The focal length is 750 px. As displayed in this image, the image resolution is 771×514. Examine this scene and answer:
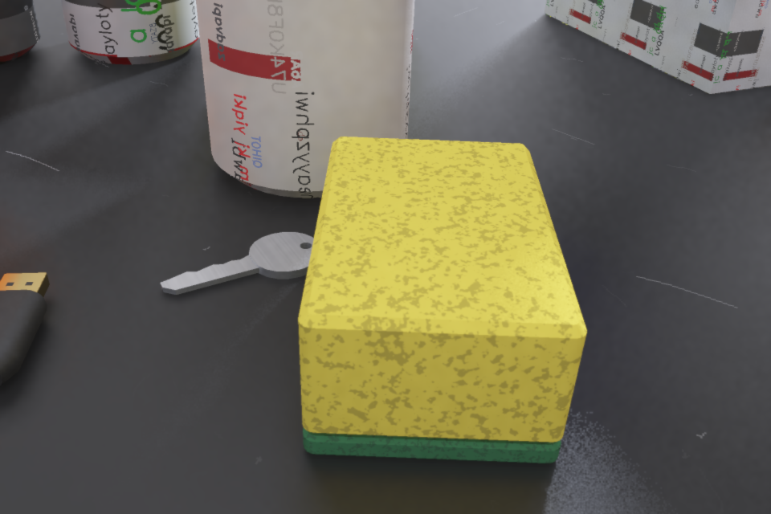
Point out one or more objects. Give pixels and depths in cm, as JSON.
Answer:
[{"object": "key", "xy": [260, 259], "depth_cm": 23.7}]

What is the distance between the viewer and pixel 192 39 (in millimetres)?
403

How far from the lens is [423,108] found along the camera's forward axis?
1.161ft

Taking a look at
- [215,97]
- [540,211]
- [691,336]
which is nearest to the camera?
[540,211]

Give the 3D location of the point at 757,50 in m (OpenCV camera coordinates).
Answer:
(0.187, -0.104, 0.377)

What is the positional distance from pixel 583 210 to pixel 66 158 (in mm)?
202

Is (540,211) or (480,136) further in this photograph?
(480,136)

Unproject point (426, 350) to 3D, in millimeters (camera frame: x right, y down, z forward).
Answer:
(9, 19, 156)

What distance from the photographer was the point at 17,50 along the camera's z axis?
384mm

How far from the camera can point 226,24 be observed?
24.4cm

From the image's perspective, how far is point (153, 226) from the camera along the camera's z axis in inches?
10.15

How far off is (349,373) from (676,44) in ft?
1.04

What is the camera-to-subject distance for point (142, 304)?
0.724 ft

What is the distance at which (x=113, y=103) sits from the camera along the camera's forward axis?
347 millimetres

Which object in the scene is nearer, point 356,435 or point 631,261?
point 356,435

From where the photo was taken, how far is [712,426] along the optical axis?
0.19 m

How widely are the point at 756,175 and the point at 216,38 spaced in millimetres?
218

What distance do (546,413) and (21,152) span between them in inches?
9.46
